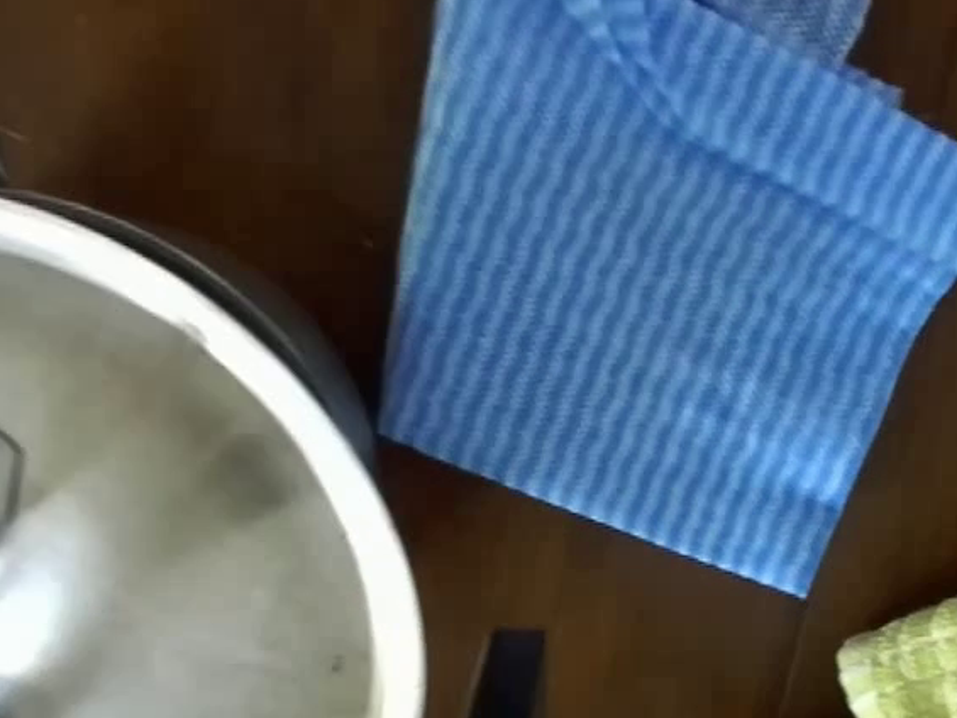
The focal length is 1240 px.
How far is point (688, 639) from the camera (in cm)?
38.3
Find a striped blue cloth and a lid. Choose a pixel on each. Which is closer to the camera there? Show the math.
Striped blue cloth: at (663, 273), depth ≈ 34.4 cm
Lid: at (117, 595), depth ≈ 28.9 cm
Compare the depths: 28.9 < 34.4
Answer: lid
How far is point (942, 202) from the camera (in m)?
0.337
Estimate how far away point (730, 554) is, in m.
0.372
